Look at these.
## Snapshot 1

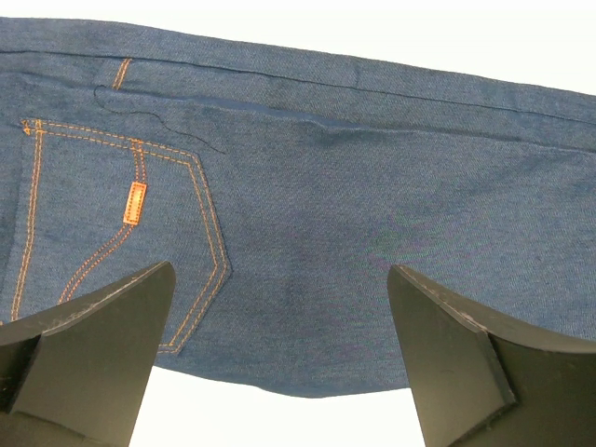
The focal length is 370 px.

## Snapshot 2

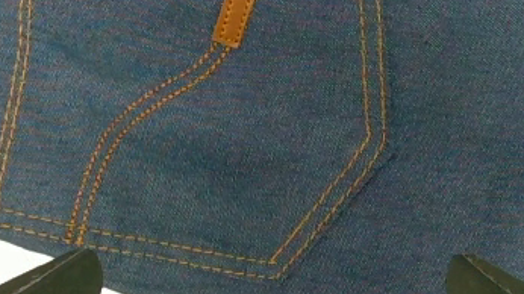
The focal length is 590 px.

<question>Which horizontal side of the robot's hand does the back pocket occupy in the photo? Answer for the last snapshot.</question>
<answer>Left</answer>
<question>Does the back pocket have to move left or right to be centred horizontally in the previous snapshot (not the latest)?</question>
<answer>Right</answer>
